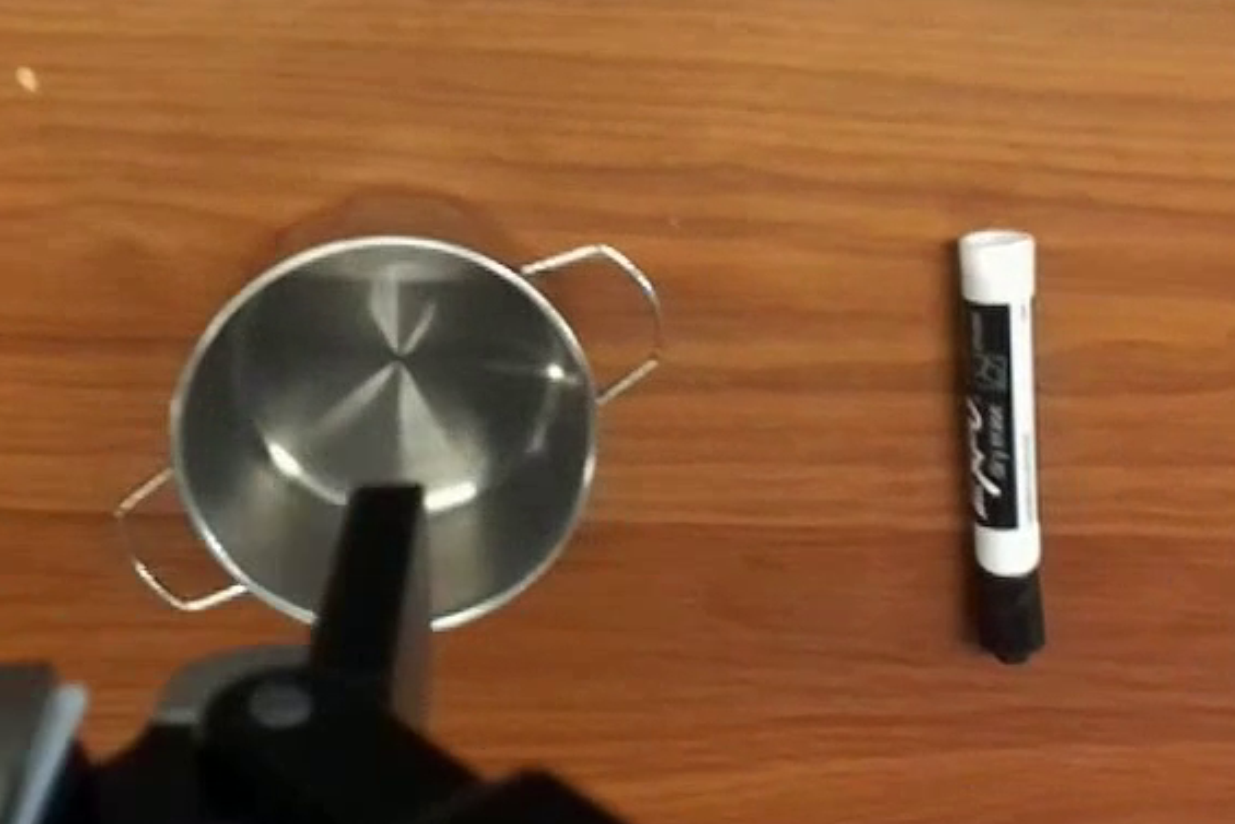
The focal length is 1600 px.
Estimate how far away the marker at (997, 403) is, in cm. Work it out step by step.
Actual size ≈ 12.5 cm
Edges: (992, 230), (1005, 662)
Apparent size = √((1005 - 992)² + (662 - 230)²) = 432 px
Distance = focal length × actual size / apparent size = 1600 × 12.5 / 432 = 46.3 cm
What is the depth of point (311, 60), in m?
0.41
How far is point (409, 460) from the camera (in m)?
0.44
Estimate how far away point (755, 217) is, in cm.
42.6
